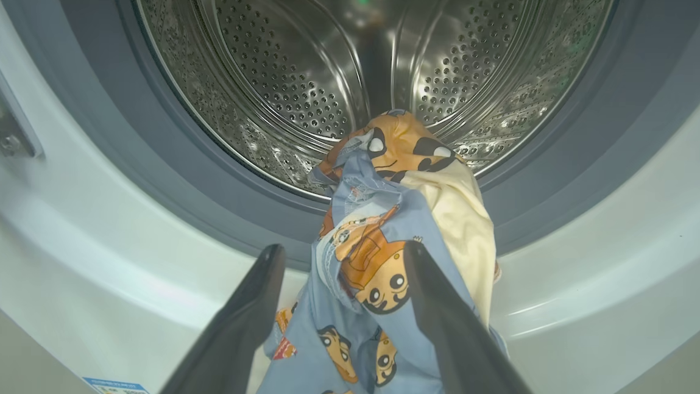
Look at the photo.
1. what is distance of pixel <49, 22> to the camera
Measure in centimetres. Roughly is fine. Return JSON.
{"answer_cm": 13}
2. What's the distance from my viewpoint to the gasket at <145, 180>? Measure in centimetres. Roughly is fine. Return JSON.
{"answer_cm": 17}
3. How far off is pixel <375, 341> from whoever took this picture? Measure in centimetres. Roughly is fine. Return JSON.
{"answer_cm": 20}
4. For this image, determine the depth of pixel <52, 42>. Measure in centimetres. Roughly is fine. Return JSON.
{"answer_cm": 13}
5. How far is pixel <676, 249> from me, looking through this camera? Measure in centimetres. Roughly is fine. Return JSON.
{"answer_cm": 18}
